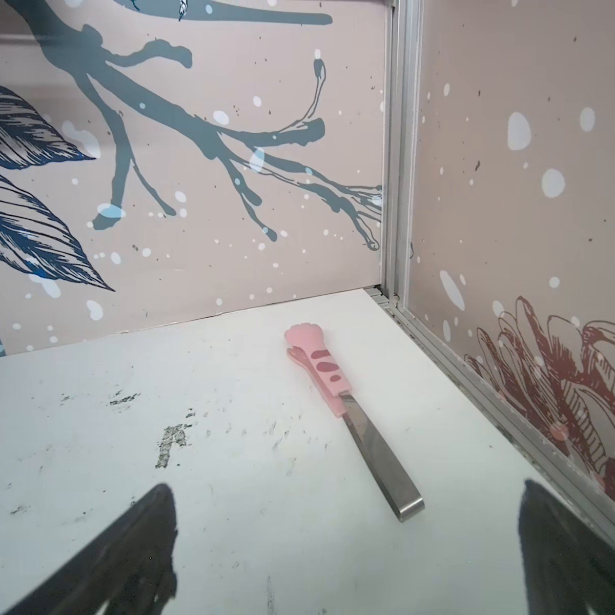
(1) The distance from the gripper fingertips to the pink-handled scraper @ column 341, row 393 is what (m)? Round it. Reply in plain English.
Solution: The pink-handled scraper @ column 341, row 393 lies roughly 0.24 m from the fingertips.
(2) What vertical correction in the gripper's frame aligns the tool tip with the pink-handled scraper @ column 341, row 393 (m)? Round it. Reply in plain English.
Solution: The up/down move of the end effector in its own frame that lines it up with the pink-handled scraper @ column 341, row 393 is 0.13 m down.
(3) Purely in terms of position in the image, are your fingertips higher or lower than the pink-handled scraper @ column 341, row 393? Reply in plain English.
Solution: In the image, the fingertips appear lower than the pink-handled scraper @ column 341, row 393.
